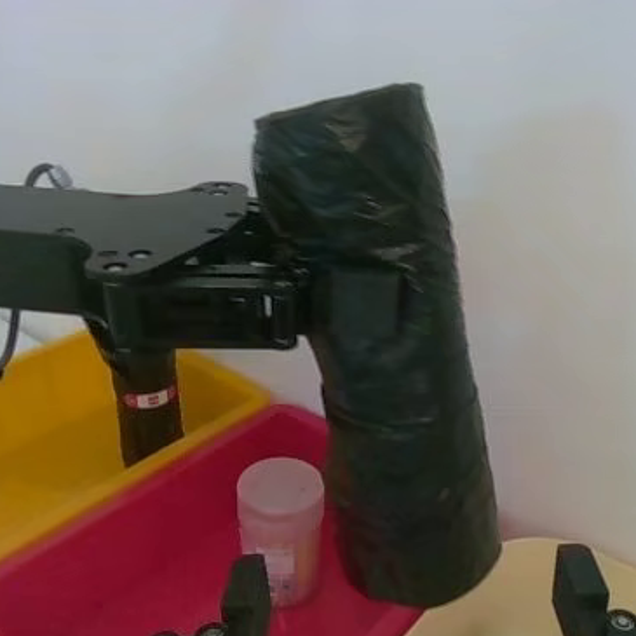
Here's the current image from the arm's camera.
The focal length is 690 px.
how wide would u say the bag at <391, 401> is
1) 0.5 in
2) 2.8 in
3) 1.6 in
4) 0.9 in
3

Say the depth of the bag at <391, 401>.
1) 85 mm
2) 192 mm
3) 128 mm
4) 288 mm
2

